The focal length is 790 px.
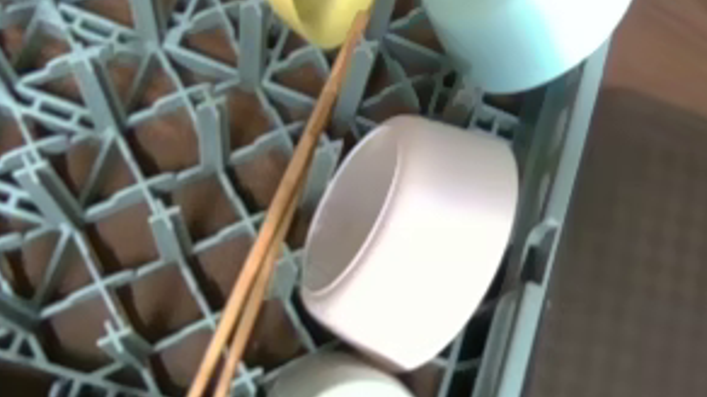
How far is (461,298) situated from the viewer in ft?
1.03

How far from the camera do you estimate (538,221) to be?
0.36 m

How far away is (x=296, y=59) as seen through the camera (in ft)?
1.48

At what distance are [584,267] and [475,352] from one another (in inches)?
3.94

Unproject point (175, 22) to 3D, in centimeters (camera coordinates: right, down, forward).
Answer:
(-9.3, -9.3, 45.7)

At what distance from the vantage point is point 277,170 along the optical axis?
0.44 m

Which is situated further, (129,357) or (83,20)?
(83,20)

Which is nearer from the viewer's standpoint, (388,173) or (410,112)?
(388,173)

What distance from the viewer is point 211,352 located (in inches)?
15.54

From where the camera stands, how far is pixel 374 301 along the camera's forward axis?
322mm

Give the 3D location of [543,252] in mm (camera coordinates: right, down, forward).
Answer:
(87, 25, 352)

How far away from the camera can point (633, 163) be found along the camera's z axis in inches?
18.77

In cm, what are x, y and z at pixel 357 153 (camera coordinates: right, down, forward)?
(0.3, -2.0, 37.2)

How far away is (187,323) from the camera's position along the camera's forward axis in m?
0.41

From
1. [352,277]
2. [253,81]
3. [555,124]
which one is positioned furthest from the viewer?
[253,81]

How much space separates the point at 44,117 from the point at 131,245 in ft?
0.24

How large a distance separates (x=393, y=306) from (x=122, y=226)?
16.9 cm

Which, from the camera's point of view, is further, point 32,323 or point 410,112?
point 410,112

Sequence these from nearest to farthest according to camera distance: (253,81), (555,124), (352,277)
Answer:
1. (352,277)
2. (555,124)
3. (253,81)

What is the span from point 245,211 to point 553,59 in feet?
0.57

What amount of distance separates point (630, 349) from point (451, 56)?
0.20 meters

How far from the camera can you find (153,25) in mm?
427

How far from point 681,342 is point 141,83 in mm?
338
